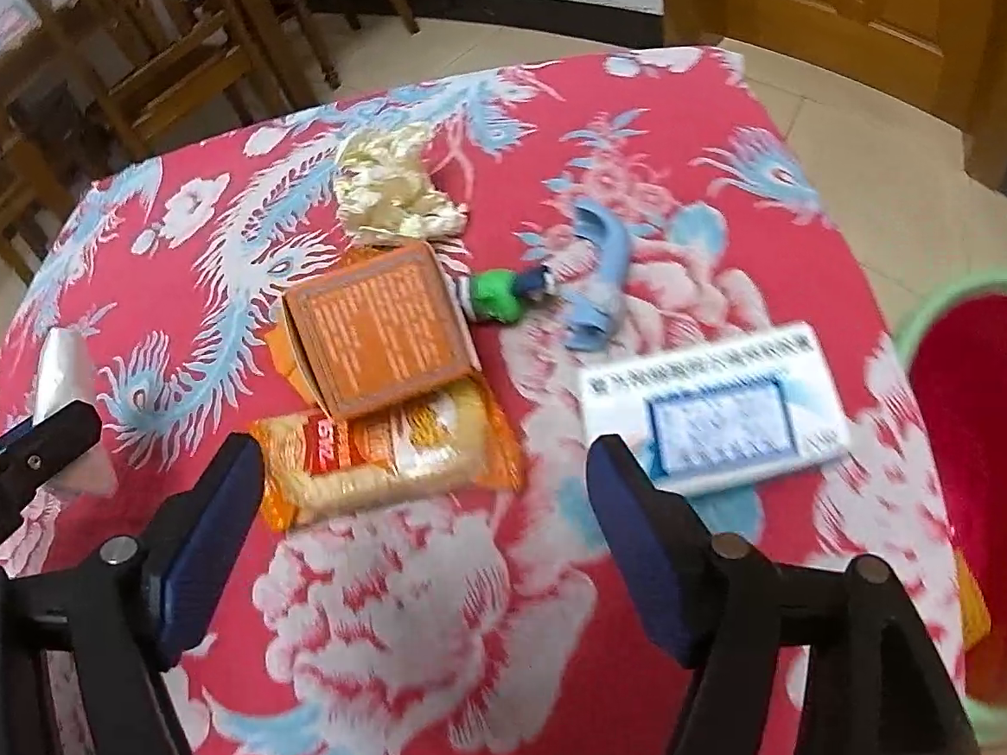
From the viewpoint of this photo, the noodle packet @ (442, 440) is 170 mm away.
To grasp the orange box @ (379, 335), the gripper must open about 53 mm.
